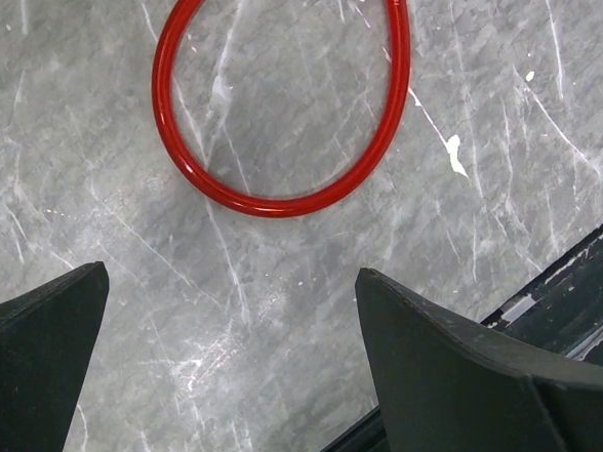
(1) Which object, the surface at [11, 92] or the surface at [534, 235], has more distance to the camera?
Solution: The surface at [534, 235].
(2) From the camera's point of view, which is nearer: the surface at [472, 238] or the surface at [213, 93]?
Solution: The surface at [213, 93].
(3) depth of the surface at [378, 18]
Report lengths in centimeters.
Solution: 32.2 centimetres.
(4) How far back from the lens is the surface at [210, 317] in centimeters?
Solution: 31.5 centimetres.
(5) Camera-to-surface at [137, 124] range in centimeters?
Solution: 28.8 centimetres.
